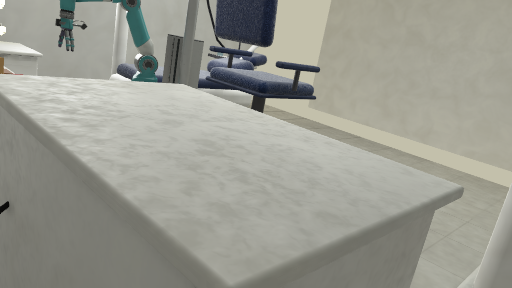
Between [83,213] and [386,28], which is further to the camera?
[386,28]

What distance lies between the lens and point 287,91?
326.6 centimetres

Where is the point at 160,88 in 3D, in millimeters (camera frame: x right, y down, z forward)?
(-373, -217, 1515)

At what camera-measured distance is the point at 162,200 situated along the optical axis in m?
0.576

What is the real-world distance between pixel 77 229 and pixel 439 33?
7.487 metres

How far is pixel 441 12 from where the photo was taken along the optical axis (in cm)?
689.8

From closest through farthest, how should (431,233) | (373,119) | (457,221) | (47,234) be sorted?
(47,234) → (431,233) → (457,221) → (373,119)

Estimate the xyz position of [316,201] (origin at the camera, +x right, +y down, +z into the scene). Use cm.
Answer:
(10.6, 10.1, 68.2)

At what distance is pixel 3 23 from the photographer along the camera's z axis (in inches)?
166.91

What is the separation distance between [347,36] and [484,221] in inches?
210.92

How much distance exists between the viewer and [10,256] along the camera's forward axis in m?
1.134

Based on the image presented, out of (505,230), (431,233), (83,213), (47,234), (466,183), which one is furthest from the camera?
(466,183)

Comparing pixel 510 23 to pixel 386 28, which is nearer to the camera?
pixel 510 23

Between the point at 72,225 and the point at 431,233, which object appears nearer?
the point at 72,225

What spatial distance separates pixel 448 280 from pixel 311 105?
6.636 metres

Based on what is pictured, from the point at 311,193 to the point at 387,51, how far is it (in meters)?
7.602

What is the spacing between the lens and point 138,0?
5.963 feet

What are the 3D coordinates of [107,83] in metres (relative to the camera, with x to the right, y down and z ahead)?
(-0.540, -0.220, 1.412)

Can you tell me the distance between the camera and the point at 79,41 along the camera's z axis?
4846mm

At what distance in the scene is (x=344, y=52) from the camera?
27.257 feet

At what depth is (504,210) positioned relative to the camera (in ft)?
6.897

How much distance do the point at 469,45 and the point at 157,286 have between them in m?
7.389

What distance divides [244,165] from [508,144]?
6.887 m
